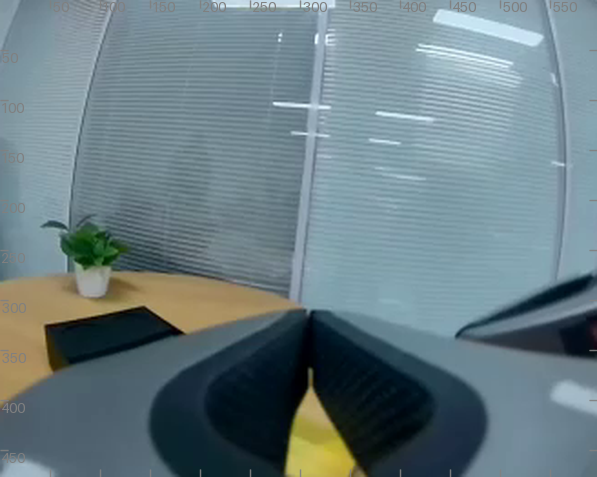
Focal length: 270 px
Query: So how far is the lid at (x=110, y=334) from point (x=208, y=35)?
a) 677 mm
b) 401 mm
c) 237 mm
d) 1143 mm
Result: d
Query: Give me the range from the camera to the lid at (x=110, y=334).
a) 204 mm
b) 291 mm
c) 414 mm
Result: c
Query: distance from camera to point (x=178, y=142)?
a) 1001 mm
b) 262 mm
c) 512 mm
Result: a
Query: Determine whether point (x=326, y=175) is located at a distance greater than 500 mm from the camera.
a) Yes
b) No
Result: a
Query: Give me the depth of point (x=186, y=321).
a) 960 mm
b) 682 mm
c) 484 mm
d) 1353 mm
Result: b
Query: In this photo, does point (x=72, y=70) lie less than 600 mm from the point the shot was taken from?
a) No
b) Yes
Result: a
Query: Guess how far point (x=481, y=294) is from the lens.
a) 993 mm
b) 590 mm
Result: a
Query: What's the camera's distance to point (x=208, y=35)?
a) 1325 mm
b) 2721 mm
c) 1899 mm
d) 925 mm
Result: d
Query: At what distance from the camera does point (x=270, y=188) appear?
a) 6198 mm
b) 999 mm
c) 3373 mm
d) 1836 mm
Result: b
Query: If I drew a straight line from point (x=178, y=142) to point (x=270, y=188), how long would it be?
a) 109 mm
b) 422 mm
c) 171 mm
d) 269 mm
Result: b
